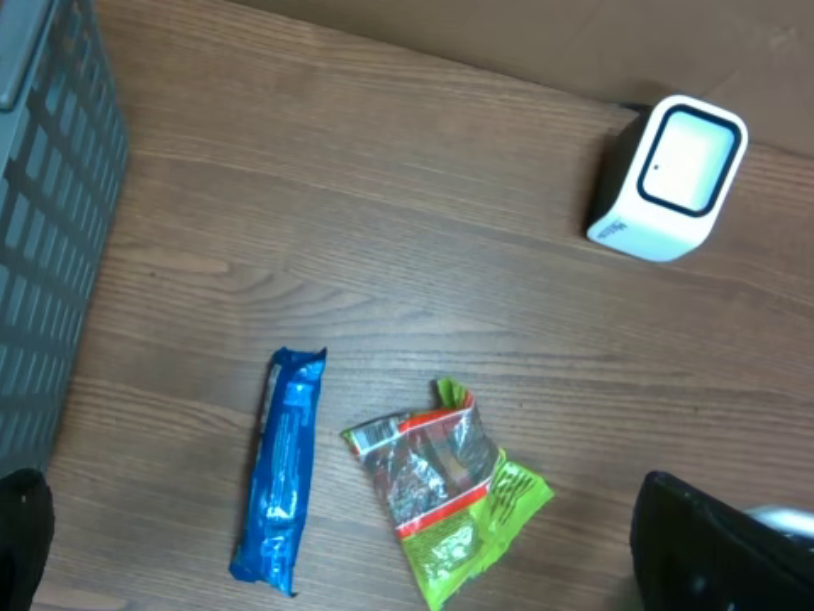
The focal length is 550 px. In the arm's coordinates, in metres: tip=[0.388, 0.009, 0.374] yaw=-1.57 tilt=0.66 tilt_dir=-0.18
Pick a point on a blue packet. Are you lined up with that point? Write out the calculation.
Blue packet: at (267, 554)
Where the gripper would land if lowered vertically: (270, 431)
Gap right in the picture ≈ 0.000 m
Gap up in the picture ≈ -0.091 m
Picture right, in the arm's axes = (cos(yaw), sin(yaw)) = (cos(-1.57), sin(-1.57)) = (0.001, -1.000)
Picture up, in the arm's axes = (-sin(yaw), cos(yaw)) = (1.000, 0.001)
Move = gap right × picture right + gap up × picture up = 0.000 × (0.001, -1.000) + (-0.091) × (1.000, 0.001) = (-0.091, 0.000) m
Goal = tip + move = (0.388, 0.009) + (-0.091, 0.000) = (0.297, 0.009) m
Length of the move = √((-0.091)² + 0.000²) = 0.091 m
Lined up (within 0.02 m)? 0.091 ≥ 0.02, so no
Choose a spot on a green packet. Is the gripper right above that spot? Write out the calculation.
Green packet: at (462, 498)
Where the gripper would land if lowered vertically: (270, 431)
Gap right in the picture ≈ 0.151 m
Gap up in the picture ≈ -0.051 m
Picture right, in the arm's axes = (cos(yaw), sin(yaw)) = (cos(-1.57), sin(-1.57)) = (0.001, -1.000)
Picture up, in the arm's axes = (-sin(yaw), cos(yaw)) = (1.000, 0.001)
Move = gap right × picture right + gap up × picture up = 0.151 × (0.001, -1.000) + (-0.051) × (1.000, 0.001) = (-0.051, -0.151) m
Goal = tip + move = (0.388, 0.009) + (-0.051, -0.151) = (0.337, -0.142) m
Length of the move = √((-0.051)² + (-0.151)²) = 0.159 m
Lined up (within 0.02 m)? 0.159 ≥ 0.02, so no
